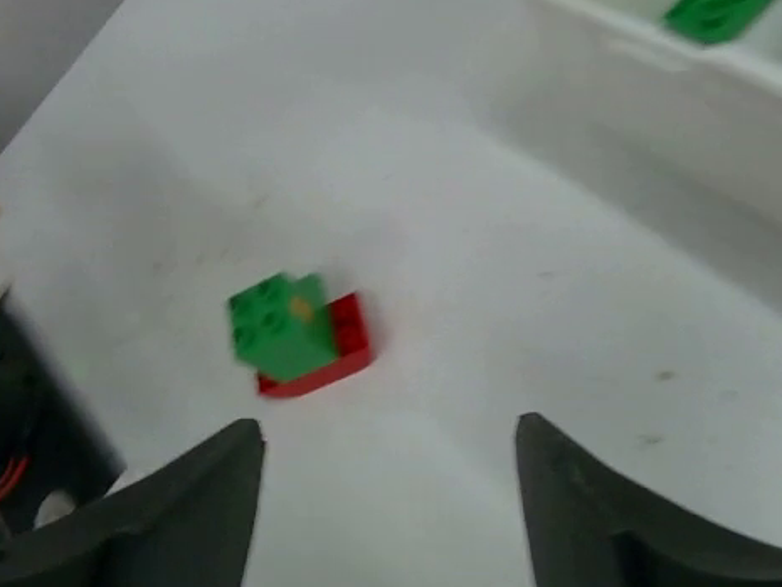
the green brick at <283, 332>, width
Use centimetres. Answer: 4.5 cm
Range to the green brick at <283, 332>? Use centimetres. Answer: 27.6 cm
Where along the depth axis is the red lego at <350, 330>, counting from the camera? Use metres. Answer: 0.312 m
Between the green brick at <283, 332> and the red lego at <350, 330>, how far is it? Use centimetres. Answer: 4.3 cm
